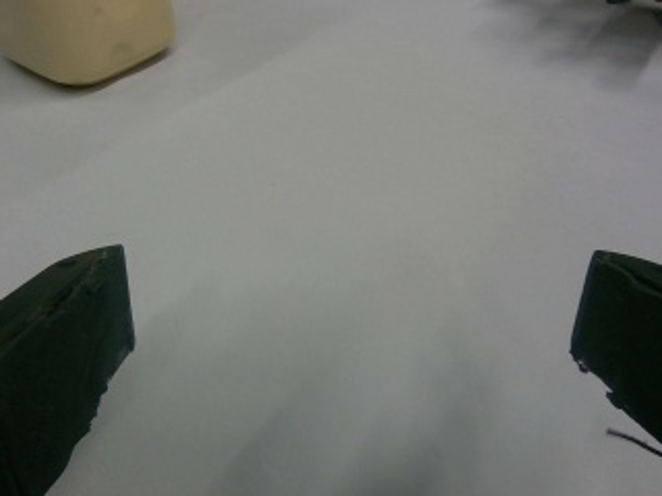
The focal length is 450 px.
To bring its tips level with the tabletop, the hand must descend 4.4 cm.
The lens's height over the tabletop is 13.5 cm.
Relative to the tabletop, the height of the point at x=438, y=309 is 0.0 cm.
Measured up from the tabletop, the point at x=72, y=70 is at 1.5 cm.
